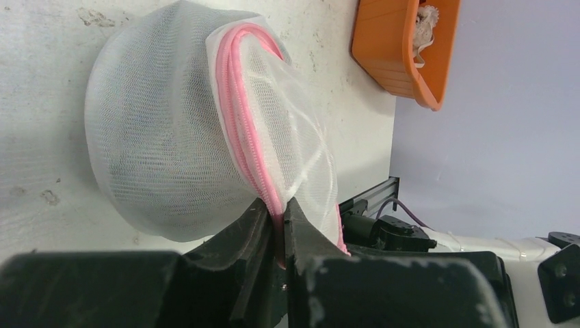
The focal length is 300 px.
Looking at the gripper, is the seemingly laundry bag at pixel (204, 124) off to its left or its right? left
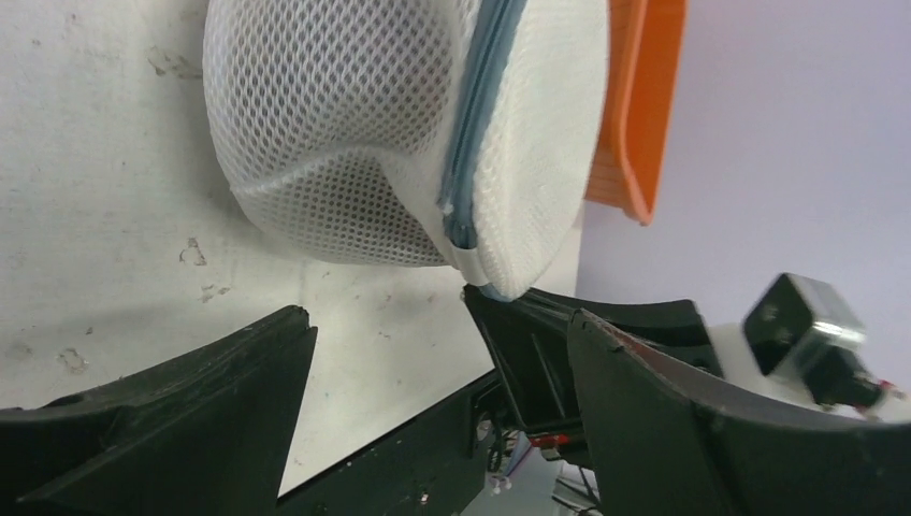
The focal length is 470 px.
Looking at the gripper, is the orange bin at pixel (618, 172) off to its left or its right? right
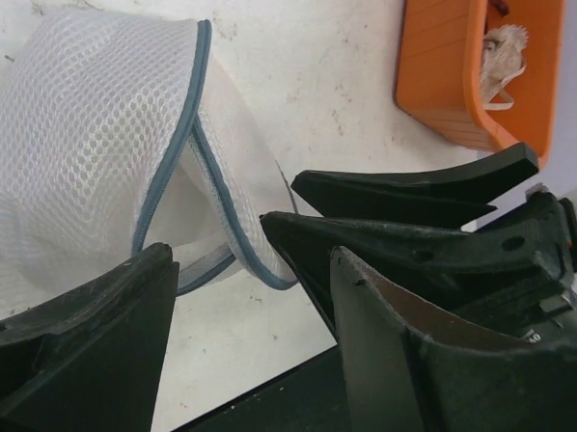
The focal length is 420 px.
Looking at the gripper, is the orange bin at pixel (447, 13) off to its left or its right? right
